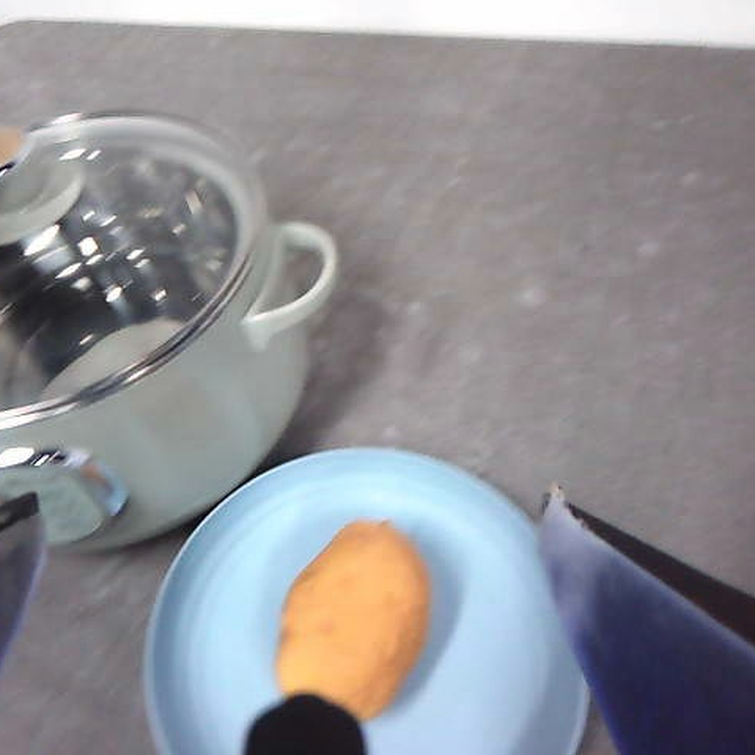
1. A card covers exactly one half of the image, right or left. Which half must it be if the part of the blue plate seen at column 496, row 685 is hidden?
Right
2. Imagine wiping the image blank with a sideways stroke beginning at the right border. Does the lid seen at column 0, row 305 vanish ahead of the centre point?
No
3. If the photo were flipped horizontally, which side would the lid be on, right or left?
Right
